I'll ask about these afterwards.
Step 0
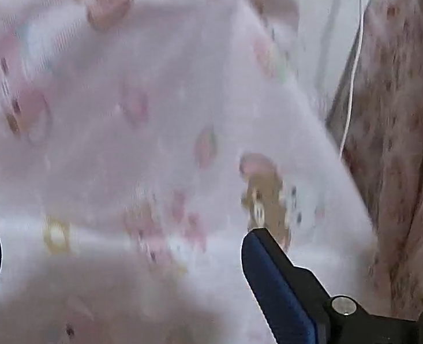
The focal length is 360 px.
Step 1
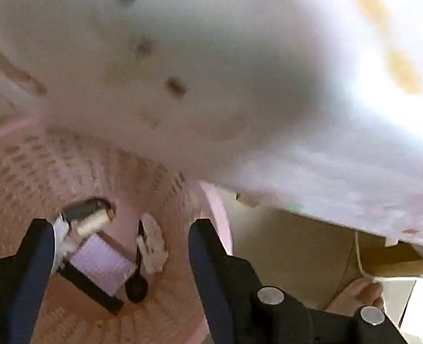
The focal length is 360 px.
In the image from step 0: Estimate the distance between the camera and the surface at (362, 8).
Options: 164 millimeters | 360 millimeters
360 millimeters
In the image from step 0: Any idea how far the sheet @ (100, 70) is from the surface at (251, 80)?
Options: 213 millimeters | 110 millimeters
110 millimeters
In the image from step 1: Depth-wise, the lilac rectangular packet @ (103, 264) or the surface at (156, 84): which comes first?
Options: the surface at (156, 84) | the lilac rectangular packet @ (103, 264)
the surface at (156, 84)
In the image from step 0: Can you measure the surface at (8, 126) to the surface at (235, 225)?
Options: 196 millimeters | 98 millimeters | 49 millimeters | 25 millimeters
196 millimeters
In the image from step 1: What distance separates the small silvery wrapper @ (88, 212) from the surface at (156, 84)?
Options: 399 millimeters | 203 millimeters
399 millimeters
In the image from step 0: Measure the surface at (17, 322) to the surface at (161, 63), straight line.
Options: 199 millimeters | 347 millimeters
199 millimeters
